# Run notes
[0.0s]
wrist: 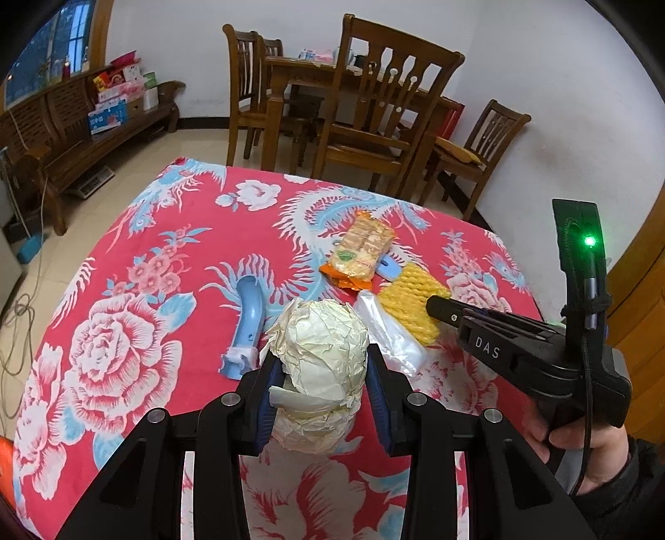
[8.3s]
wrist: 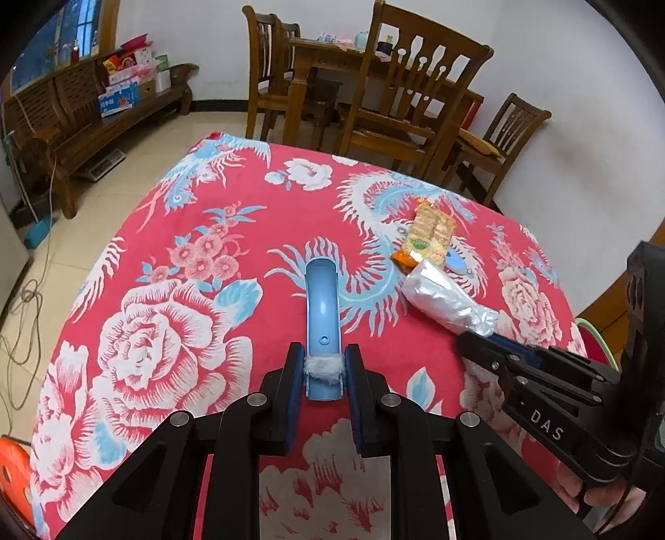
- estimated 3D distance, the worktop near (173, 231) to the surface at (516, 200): 1.79 m
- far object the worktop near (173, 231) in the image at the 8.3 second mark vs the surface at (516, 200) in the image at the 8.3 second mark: the surface at (516, 200) in the image at the 8.3 second mark
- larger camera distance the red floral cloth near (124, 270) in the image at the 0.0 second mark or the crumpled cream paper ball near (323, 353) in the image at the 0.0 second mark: the red floral cloth
